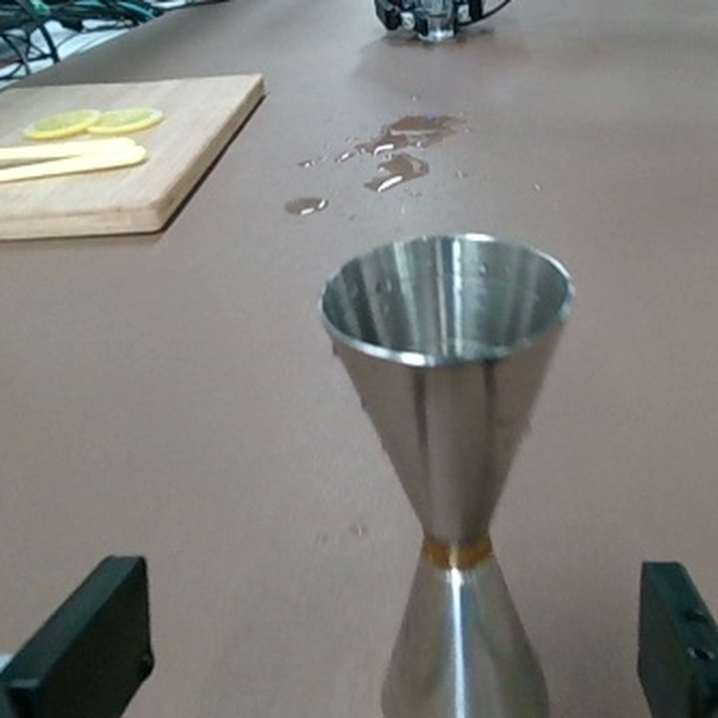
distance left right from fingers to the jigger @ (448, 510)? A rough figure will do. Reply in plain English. To line the gripper up with the jigger @ (448, 510), it needs to move 0.01m to the right.
